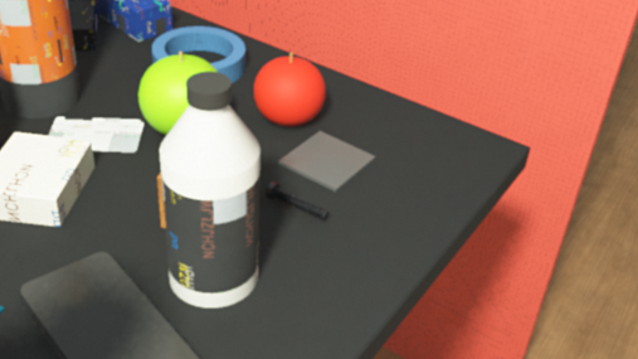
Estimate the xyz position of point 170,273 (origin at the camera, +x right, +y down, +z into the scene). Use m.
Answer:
(-0.115, 0.073, 0.614)

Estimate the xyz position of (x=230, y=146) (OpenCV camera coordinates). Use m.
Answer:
(-0.060, -0.022, 0.536)

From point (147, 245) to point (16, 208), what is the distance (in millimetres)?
113

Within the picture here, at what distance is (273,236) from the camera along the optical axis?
677 millimetres

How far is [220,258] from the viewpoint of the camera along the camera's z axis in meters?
0.579

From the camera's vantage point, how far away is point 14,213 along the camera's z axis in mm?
667

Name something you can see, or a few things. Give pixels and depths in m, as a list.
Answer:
- bolt [295,200]: 0.700 m
- bottle [210,197]: 0.542 m

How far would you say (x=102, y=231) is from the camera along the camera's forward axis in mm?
670

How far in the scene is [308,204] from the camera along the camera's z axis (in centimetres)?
69.5

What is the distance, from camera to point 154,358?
556 mm

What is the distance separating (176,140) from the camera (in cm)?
53.8

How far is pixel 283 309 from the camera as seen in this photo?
2.004ft
